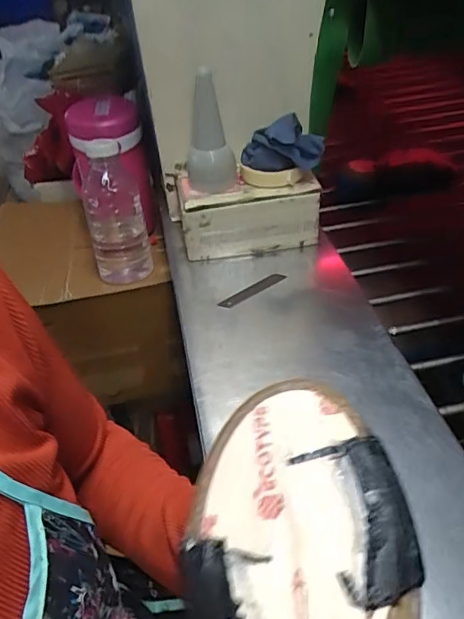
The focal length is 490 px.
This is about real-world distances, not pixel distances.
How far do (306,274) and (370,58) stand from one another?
32.6 centimetres

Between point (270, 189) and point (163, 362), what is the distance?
44.5 centimetres

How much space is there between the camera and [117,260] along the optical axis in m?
0.810

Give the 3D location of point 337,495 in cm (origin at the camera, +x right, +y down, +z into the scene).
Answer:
(4.0, 7.1, 18.6)

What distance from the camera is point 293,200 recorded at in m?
0.668

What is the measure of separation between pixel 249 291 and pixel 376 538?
0.479 metres

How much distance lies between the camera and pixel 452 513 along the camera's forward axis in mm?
410

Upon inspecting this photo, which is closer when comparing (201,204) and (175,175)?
(201,204)

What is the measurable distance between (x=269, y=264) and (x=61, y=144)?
49.3cm

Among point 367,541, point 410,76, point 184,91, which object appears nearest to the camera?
point 367,541

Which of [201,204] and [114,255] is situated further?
[114,255]

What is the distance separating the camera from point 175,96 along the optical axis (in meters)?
0.644

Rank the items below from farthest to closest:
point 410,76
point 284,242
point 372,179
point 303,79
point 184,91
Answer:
point 410,76 → point 372,179 → point 303,79 → point 284,242 → point 184,91

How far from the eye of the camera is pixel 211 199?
2.151 ft

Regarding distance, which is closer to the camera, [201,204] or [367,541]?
[367,541]

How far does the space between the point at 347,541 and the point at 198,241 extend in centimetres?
54.3

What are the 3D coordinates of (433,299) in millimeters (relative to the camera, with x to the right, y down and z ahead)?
(283, -13, 688)

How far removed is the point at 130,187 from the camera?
2.524ft

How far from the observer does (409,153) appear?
0.855 metres

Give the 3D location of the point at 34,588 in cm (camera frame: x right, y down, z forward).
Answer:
(-8.0, 11.3, 19.9)

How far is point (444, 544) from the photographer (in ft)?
1.283

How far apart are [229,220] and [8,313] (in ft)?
1.494

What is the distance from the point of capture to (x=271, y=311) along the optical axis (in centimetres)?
75.3
